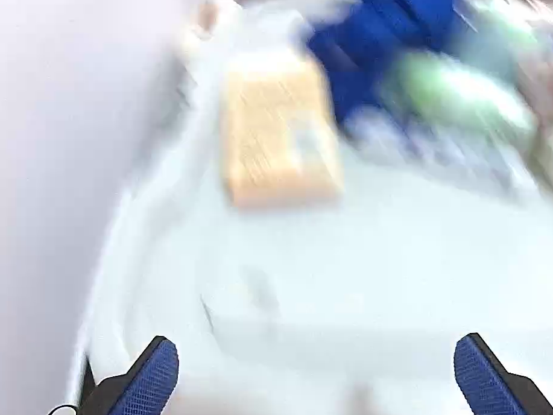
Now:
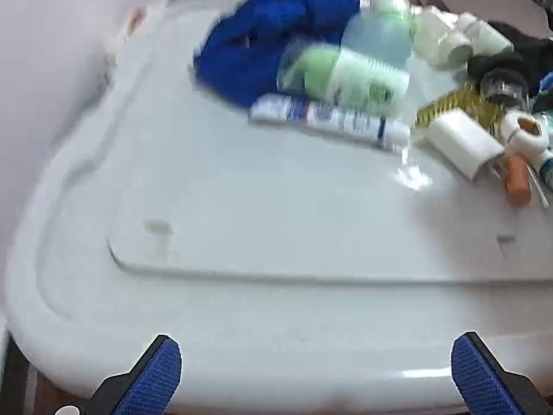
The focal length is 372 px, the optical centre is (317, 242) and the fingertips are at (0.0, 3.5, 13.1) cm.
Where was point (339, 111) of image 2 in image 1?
[454, 140]
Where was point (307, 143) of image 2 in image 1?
[419, 178]
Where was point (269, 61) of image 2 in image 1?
[372, 82]
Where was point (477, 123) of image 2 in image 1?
out of view
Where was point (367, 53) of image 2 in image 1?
[479, 72]
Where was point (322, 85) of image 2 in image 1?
[436, 110]
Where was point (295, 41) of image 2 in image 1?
[402, 54]
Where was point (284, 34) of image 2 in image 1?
[392, 46]
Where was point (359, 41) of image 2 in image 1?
[468, 55]
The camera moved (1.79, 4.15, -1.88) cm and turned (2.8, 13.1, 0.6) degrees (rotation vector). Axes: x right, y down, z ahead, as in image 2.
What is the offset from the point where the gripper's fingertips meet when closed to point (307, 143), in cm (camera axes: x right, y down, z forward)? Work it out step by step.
Match in image 1: (419, 178)
Lens distortion: small
Corrected for the turn = (419, 178) rotated by (-2.8, -13.1, -0.6) degrees = (331, 198)
Disparity in y = 198 − 143 = 55 px
Pixels from centre = 198 − 242 = -44 px
Depth = (focal length × move down − pixels from centre × move ahead) ÷ disparity = (372 × 4.15 − (-44) × (-1.88)) ÷ 55 = (1543.8 − 82.72) ÷ 55 = 1461.08 ÷ 55 = 26.6 cm
Right of the camera ≈ -0.8 cm
Down from the camera ≈ -7.2 cm
Offset = (right, down, depth) − fingertips = (-0.8, -7.2, 26.6) − (0.0, 3.5, 13.1) = (-0.8, -10.7, 13.5) cm
Is that point where the fingertips would close? no
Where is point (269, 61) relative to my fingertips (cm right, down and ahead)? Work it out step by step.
Match in image 1: (372, 82)
Lens distortion: too large to triangulate
Estimated depth ≈ 24.9 cm
Right of the camera ≈ -3.6 cm
Down from the camera ≈ -13.3 cm
Offset = (right, down, depth) − fingertips = (-3.6, -13.3, 24.9) − (0.0, 3.5, 13.1) = (-3.6, -16.8, 11.8) cm
Is that point where the fingertips would close? no
